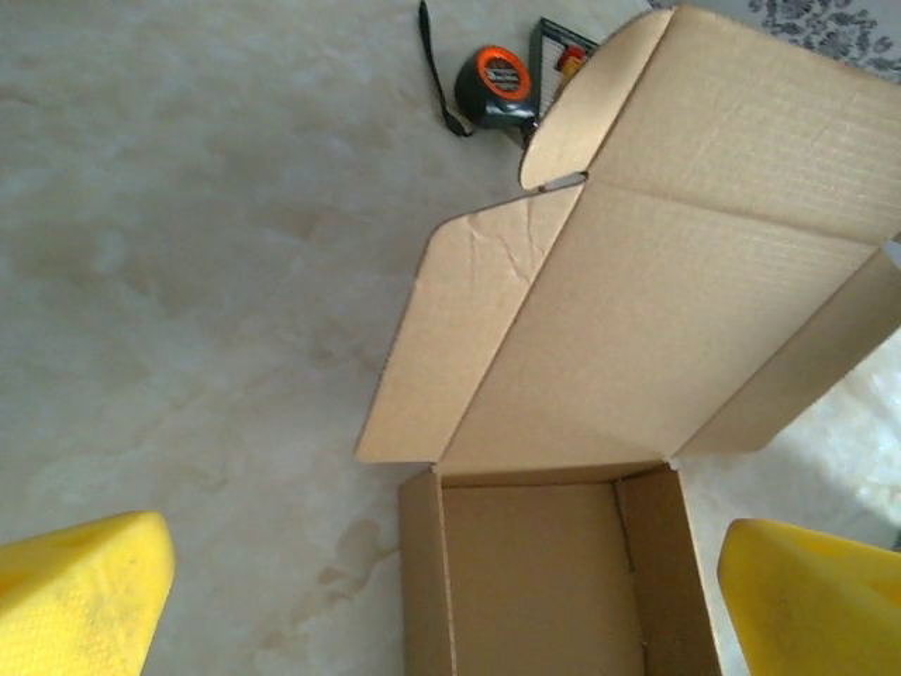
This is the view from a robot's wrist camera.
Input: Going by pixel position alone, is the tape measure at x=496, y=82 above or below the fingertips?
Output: Above.
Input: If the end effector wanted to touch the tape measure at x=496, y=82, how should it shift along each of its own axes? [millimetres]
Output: 36 millimeters to the right, 66 millimeters up and 373 millimeters forward.
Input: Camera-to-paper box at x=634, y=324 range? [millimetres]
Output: 222 millimeters.
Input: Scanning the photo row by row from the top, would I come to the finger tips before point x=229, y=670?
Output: Yes.
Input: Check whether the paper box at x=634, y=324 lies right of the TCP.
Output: Yes.
